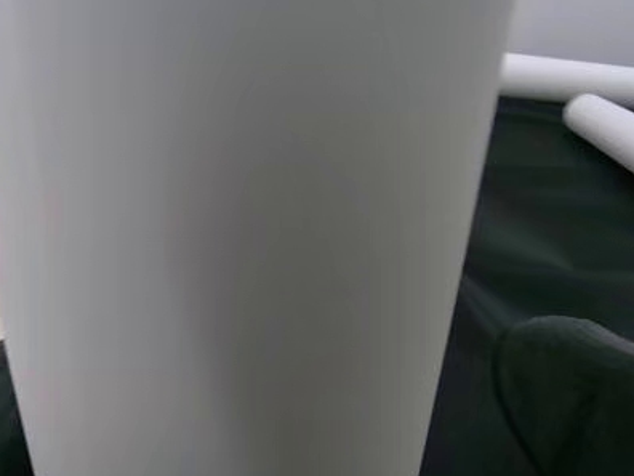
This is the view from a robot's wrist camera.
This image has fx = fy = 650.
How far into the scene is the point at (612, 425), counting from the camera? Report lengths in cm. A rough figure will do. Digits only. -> 7
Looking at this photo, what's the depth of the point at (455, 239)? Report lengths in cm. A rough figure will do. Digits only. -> 6
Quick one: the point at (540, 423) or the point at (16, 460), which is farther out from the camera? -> point at (540, 423)
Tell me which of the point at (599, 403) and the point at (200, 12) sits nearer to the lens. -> point at (200, 12)
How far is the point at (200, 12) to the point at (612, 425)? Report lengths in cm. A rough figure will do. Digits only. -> 6
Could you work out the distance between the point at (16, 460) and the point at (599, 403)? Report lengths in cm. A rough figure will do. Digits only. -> 6
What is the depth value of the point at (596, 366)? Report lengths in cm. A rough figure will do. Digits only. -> 8
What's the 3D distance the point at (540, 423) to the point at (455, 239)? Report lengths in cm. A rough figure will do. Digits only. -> 3
